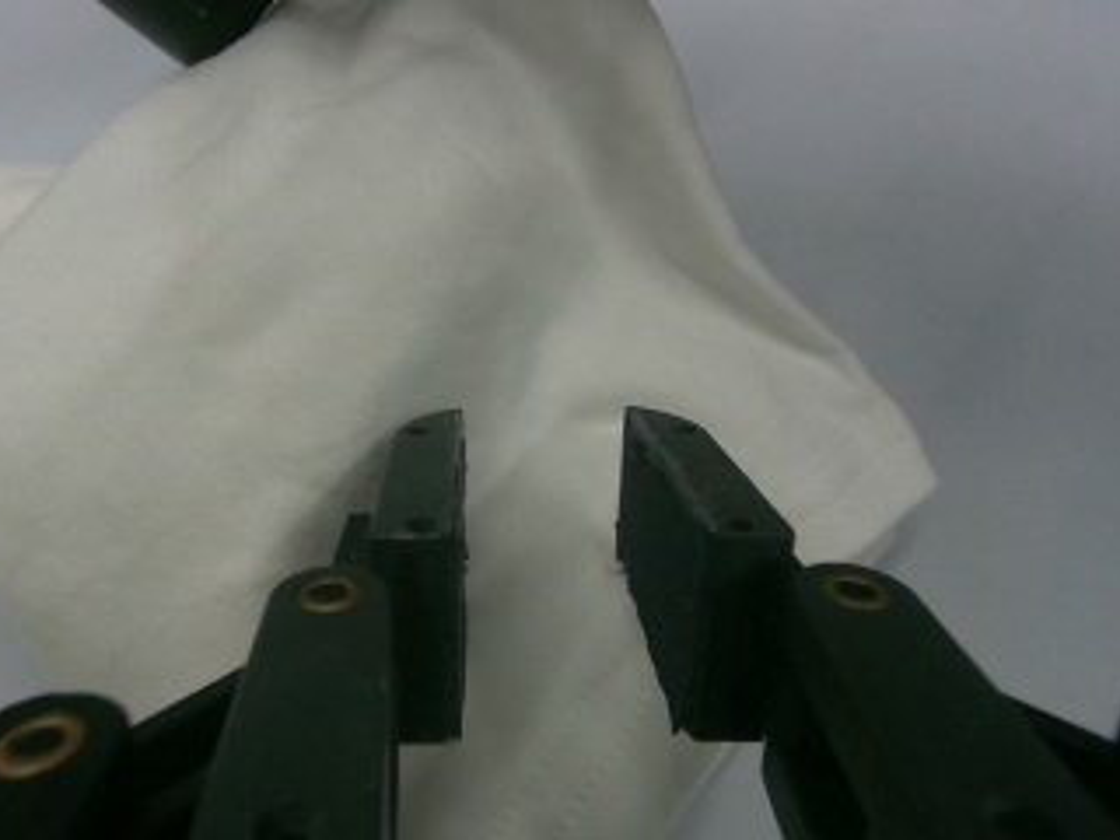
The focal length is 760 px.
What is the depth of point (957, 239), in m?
0.211
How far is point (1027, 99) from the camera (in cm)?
25.2
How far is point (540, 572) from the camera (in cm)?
11.3
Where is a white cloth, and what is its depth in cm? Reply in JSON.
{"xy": [393, 225], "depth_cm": 10.9}
